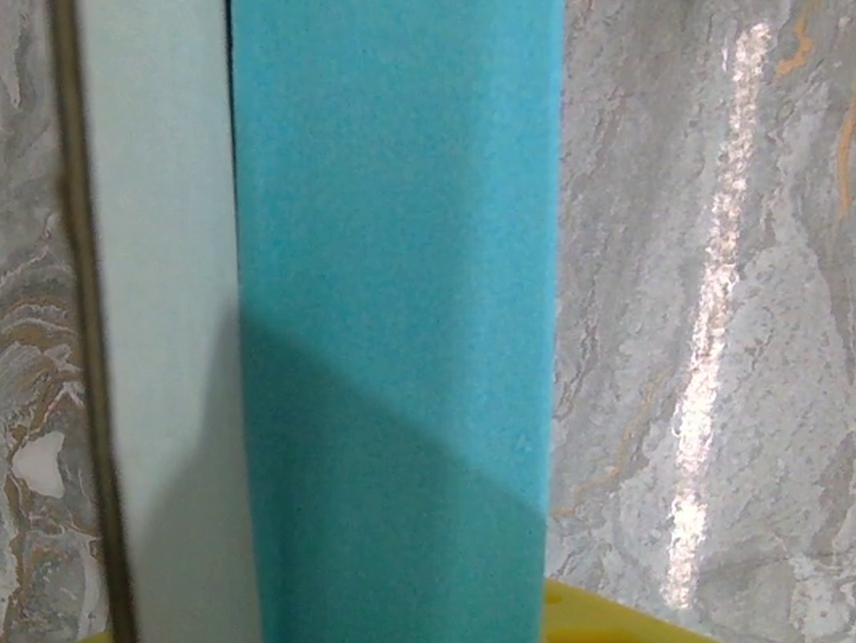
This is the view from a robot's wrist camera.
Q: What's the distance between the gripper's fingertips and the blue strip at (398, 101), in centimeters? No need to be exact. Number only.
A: 7
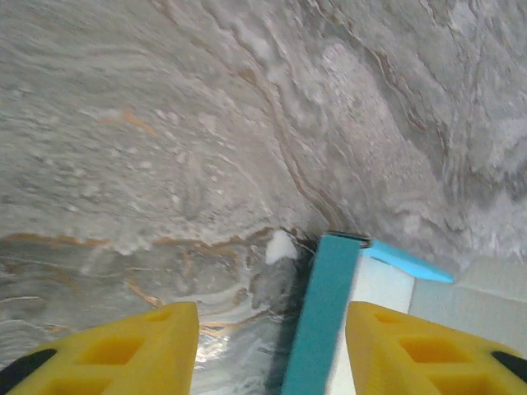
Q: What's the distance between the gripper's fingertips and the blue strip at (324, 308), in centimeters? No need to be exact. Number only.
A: 8
